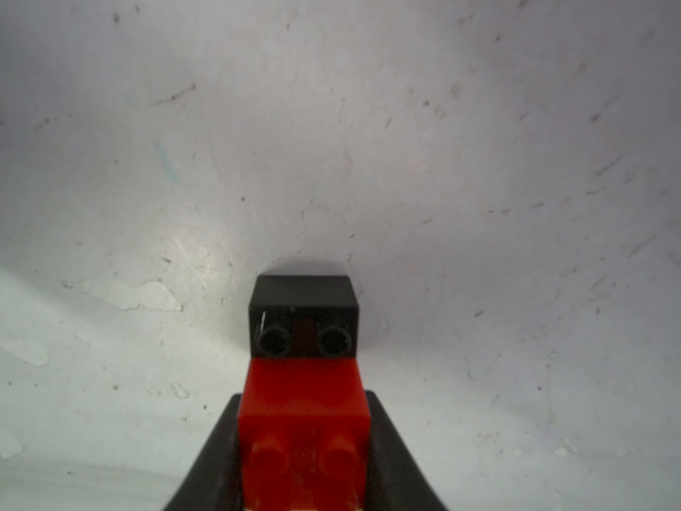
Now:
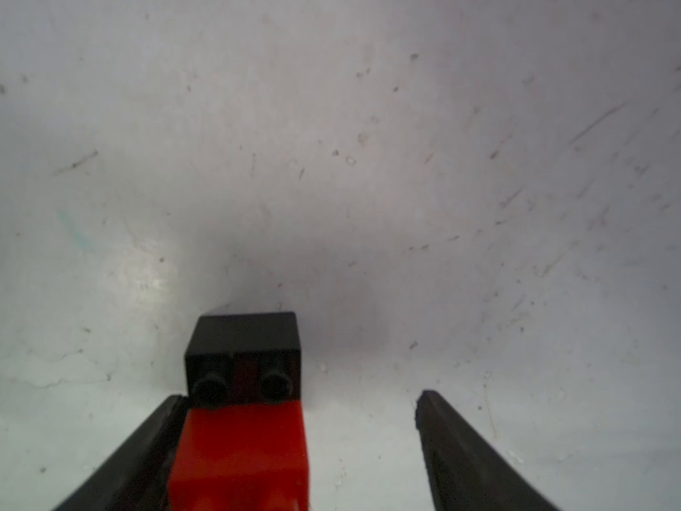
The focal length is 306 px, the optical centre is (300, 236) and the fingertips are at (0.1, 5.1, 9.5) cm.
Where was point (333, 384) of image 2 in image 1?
[391, 344]
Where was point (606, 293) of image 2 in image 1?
out of view
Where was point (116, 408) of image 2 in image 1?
[186, 339]
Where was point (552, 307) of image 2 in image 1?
[635, 291]
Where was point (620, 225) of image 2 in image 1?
out of view
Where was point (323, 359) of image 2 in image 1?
[384, 316]
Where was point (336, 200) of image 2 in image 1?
[421, 151]
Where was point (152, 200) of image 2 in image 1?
[241, 134]
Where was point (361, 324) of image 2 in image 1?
[428, 285]
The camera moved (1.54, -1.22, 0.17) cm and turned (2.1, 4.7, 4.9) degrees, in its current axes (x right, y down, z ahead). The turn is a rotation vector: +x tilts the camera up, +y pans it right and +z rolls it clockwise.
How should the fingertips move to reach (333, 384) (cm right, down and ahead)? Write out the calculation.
In image 1: (391, 344)
Lens distortion: small
Without the rotation = (391, 344) rotated by (-2.1, -4.7, -4.9) degrees = (375, 347)
Parallax in x = 375 - 333 = 42 px
Pixels from centre = 375 - 300 = 75 px
Depth = (focal length * move right - pixels from centre * move ahead) / parallax = (306 * 1.54 - 75 * 0.17) / 42 = (471.24 - 12.75) / 42 = 458.49 / 42 = 10.9 cm
Right of the camera ≈ 1.2 cm
Down from the camera ≈ 4.9 cm
Offset = (right, down, depth) - fingertips = (1.2, 4.9, 10.9) - (0.1, 5.1, 9.5) = (1.1, -0.2, 1.4) cm
Between the fingers? maybe
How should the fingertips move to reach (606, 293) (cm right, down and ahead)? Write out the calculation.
In image 1: out of view, so can't triangulate
Estimated depth ≈ 11.5 cm
Right of the camera = (x - centre x) * depth / focal length = (606 - 300) * 11.5 / 306 = 11.5 cm
Down from the camera = (y - centre y) * depth / focal length = (293 - 236) * 11.5 / 306 = 2.1 cm
Offset = (right, down, depth) - fingertips = (11.5, 2.1, 11.5) - (0.1, 5.1, 9.5) = (11.4, -3.0, 2.0) cm
Between the fingers? no
